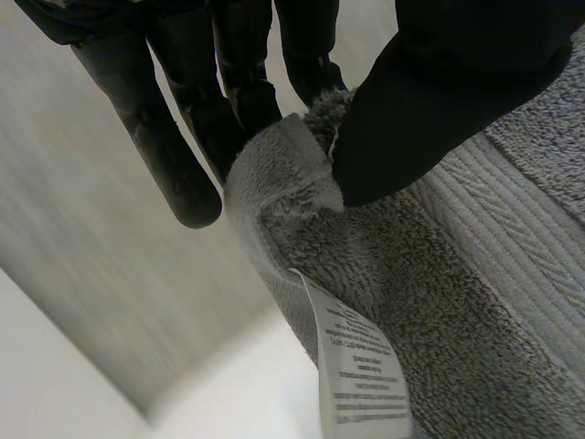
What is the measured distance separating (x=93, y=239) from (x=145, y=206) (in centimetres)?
9.0

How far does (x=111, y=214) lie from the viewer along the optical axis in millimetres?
531

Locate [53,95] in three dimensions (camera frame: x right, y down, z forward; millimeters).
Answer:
(-334, -177, 495)

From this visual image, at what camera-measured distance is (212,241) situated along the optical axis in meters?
0.57

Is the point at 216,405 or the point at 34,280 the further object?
the point at 34,280

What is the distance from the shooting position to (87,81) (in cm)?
50.1

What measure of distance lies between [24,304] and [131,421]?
22.4 cm

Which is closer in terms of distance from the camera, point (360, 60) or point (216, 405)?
point (216, 405)

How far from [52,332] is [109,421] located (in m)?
0.15

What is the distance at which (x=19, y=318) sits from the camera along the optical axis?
0.48 meters

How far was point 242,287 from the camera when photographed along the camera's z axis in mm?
588

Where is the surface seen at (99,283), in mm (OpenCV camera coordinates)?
(-294, 93, 540)

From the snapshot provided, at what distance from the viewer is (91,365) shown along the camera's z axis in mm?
529

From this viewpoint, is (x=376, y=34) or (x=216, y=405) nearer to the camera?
(x=216, y=405)

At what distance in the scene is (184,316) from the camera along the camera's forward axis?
57.4 cm

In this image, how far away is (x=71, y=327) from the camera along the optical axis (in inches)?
21.23

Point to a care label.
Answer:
[361,369]

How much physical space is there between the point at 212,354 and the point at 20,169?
0.38 m
